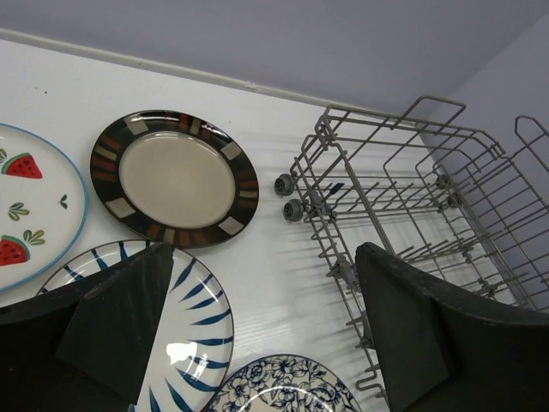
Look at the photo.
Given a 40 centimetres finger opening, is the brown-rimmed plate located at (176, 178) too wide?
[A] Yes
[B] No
B
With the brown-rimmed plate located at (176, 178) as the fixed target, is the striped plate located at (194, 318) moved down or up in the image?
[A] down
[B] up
B
